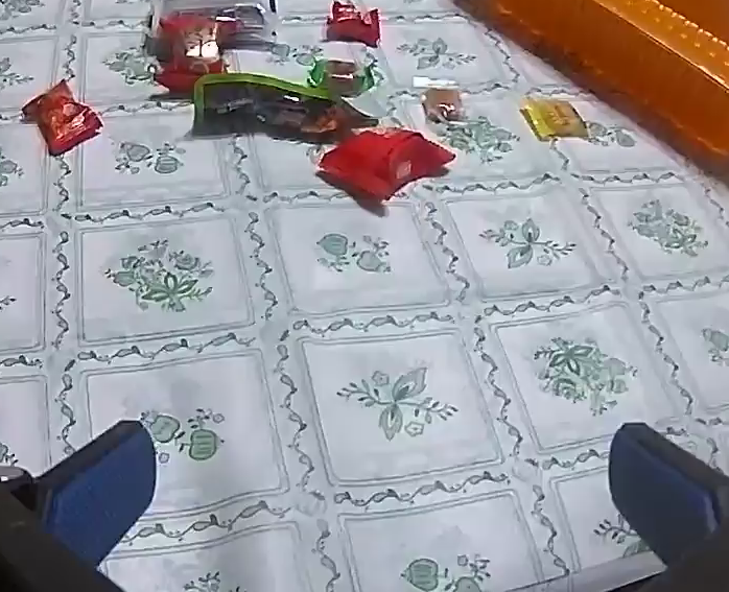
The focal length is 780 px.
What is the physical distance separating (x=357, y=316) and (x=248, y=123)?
0.153 m

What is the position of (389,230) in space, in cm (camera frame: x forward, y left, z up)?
(42.5, -1.3, 3.6)

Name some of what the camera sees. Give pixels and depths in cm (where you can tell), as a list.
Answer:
- floral tablecloth (404, 313): 39.3 cm
- empty orange tray (665, 21)

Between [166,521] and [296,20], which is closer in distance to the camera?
[166,521]

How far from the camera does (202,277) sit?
1.268 feet

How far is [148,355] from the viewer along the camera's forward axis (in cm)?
35.6

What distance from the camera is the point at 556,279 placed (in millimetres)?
422

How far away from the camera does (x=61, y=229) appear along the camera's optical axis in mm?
393

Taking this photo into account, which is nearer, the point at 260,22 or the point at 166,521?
the point at 166,521

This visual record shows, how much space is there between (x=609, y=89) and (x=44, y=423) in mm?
445

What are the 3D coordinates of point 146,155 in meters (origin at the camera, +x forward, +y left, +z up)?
(0.436, 0.127, 0.081)

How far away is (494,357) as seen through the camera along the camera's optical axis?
0.385 meters

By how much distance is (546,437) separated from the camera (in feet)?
1.185

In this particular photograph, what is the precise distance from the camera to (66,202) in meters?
0.404

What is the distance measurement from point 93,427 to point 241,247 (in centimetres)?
12.4

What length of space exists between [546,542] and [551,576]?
1.6cm

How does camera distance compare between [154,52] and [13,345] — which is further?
[154,52]

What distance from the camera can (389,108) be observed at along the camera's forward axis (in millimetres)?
489
